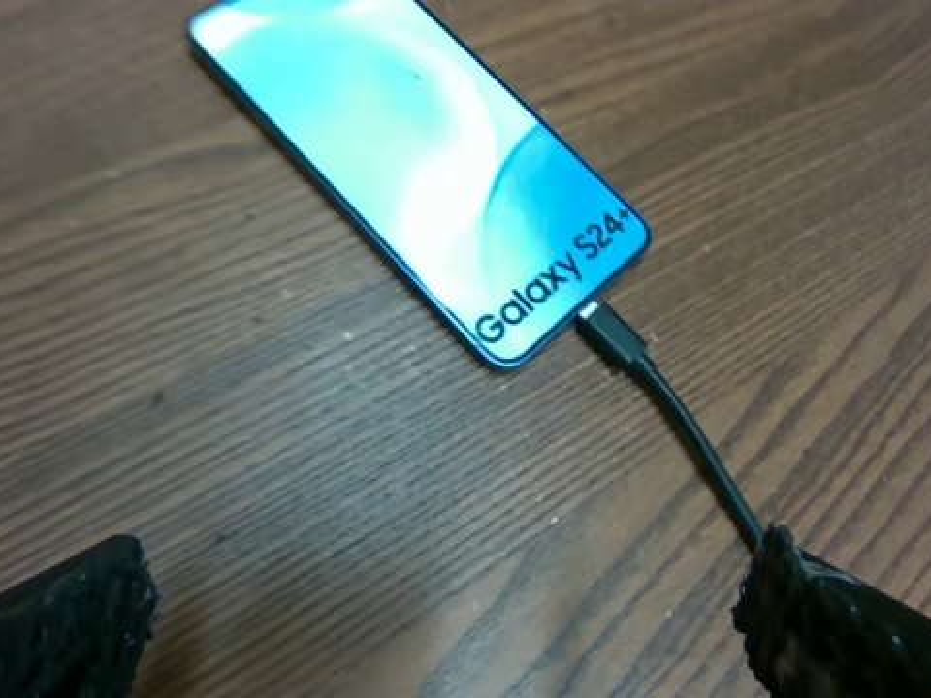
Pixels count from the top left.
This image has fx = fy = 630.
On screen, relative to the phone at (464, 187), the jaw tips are lower.
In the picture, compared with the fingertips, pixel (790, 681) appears lower.
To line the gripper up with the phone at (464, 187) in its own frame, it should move 0.2 centimetres right and 3.1 centimetres up.
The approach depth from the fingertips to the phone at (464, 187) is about 13.3 centimetres.
